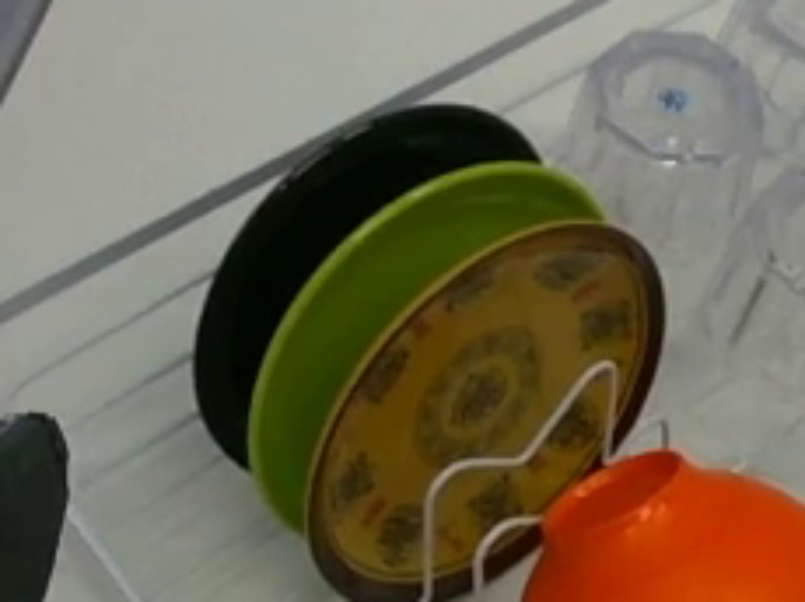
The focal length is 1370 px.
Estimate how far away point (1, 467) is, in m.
0.13
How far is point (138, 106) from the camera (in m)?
0.62
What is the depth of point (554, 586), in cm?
39.4
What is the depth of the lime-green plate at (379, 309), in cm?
42.5
